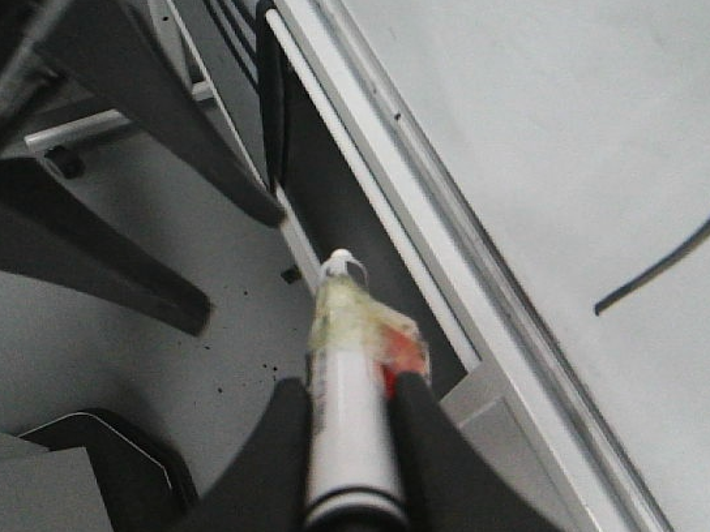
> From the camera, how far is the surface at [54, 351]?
110.6 cm
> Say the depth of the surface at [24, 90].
16.3 cm
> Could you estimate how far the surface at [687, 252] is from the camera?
17.8 cm
